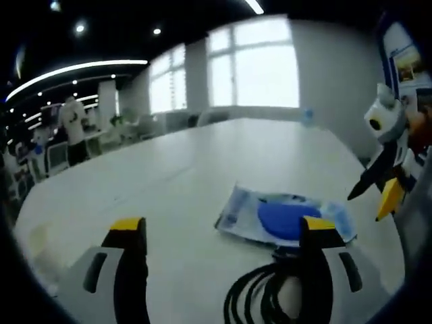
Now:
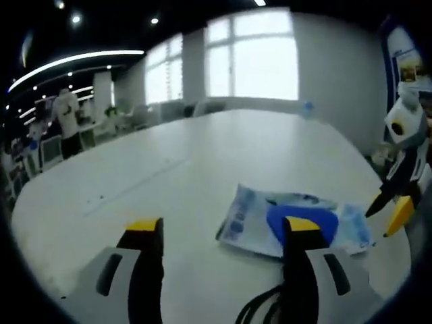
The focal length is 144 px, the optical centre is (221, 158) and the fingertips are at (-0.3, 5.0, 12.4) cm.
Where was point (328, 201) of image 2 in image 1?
[313, 200]
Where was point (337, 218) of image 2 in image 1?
[321, 214]
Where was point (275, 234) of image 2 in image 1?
[263, 225]
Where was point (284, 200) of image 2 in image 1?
[274, 199]
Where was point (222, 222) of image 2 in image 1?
[219, 215]
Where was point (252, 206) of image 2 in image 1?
[246, 203]
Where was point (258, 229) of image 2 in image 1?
[250, 221]
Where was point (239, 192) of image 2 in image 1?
[235, 192]
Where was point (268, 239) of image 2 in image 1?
[258, 229]
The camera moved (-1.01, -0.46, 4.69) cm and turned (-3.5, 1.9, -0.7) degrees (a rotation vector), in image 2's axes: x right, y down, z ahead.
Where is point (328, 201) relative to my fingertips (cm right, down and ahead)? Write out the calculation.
Match in image 1: (313, 200)
Lens distortion: too large to triangulate
Depth ≈ 18.2 cm
Right of the camera ≈ 17.8 cm
Down from the camera ≈ 7.2 cm
From the fingertips = (right, down, depth) − fingertips = (17.8, 7.2, 18.2) − (-0.3, 5.0, 12.4) = (18.1, 2.2, 5.8) cm
Between the fingers? no
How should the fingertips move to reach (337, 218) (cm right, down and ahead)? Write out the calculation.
Match in image 1: (321, 214)
Lens distortion: too large to triangulate
Depth ≈ 14.2 cm
Right of the camera ≈ 16.8 cm
Down from the camera ≈ 8.7 cm
From the fingertips = (right, down, depth) − fingertips = (16.8, 8.7, 14.2) − (-0.3, 5.0, 12.4) = (17.1, 3.7, 1.8) cm
Between the fingers? no
